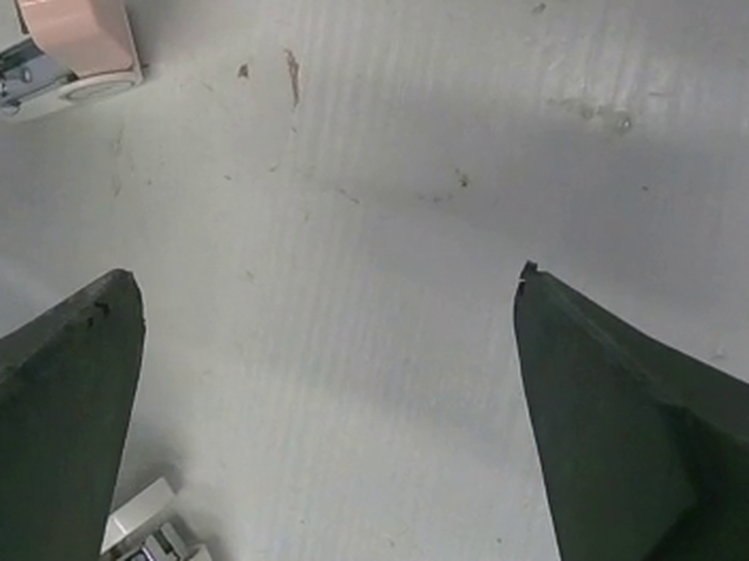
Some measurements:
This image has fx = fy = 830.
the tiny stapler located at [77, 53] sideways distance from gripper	Left by 6.3 cm.
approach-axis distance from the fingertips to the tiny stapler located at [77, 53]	7.5 cm.
